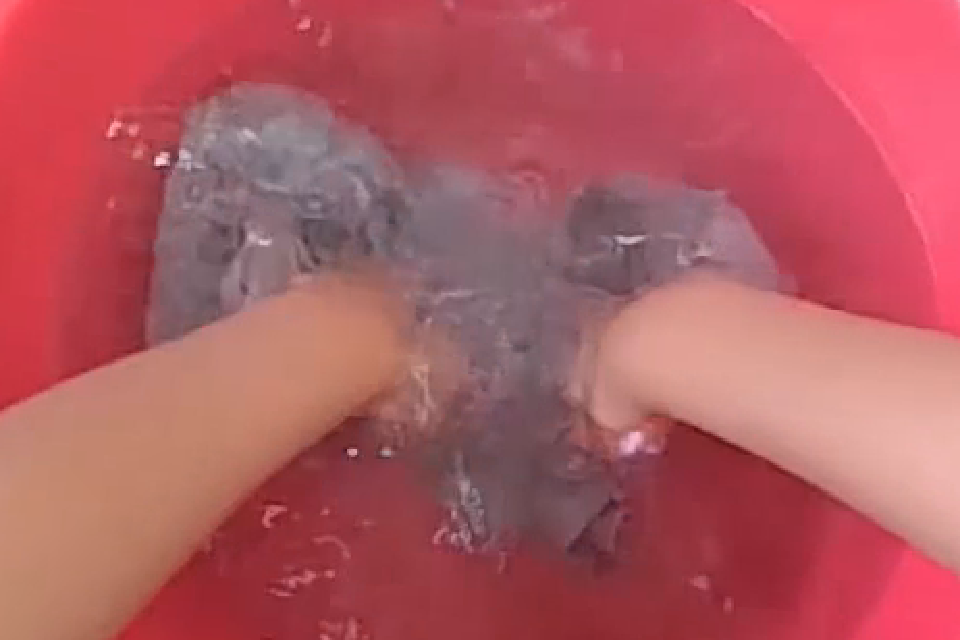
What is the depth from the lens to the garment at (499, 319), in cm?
44.9
